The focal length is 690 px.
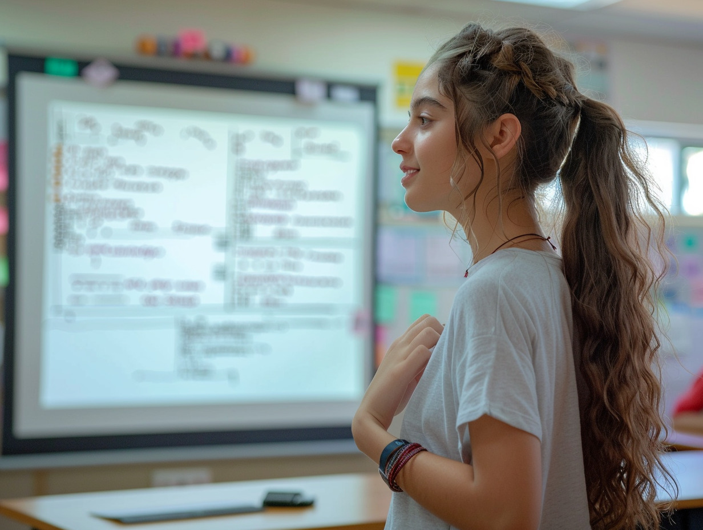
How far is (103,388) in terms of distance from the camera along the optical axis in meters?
2.95

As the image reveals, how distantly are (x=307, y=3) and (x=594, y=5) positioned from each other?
136cm

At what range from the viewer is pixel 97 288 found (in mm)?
2938

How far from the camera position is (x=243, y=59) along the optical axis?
315cm

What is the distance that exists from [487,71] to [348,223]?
2318 millimetres

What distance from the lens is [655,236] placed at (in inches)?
46.0

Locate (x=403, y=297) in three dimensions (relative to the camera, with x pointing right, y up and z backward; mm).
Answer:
(263, -167, -3510)

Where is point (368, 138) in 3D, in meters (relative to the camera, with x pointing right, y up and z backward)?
(0.09, 0.62, -3.37)

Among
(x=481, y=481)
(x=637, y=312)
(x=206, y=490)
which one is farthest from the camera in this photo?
(x=206, y=490)

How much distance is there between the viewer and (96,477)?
2.90 metres

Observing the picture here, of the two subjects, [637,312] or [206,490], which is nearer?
[637,312]

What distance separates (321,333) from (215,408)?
59cm

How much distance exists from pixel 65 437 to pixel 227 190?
1.27m

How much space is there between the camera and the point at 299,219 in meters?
3.25

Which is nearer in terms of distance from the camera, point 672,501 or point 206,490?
point 672,501

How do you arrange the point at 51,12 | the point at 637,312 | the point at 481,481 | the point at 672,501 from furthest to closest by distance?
the point at 51,12 → the point at 672,501 → the point at 637,312 → the point at 481,481

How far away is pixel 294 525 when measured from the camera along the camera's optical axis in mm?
1609

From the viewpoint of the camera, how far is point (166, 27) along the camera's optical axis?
3.06 metres

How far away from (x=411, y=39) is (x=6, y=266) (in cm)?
216

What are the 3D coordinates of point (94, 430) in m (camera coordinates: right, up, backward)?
(-1.10, -0.71, -2.94)

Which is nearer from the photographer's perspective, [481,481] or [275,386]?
[481,481]

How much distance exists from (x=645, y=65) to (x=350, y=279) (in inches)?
81.7

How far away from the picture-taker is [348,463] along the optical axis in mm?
3254
